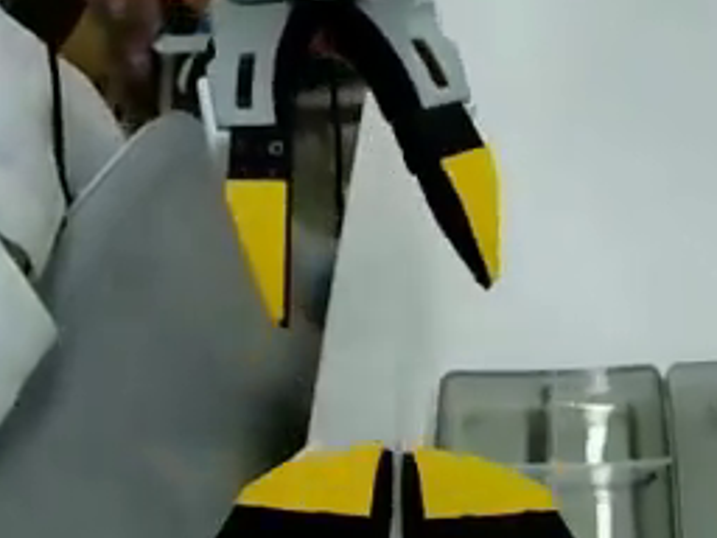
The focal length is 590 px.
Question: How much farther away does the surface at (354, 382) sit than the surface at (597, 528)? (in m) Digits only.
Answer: 0.082

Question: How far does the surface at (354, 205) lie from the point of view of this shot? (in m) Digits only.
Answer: 0.441

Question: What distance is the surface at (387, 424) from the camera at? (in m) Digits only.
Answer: 0.340

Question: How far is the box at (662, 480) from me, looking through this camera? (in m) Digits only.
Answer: 0.255

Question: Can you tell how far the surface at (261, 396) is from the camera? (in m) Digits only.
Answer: 0.364

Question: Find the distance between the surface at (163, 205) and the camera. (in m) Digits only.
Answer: 0.316

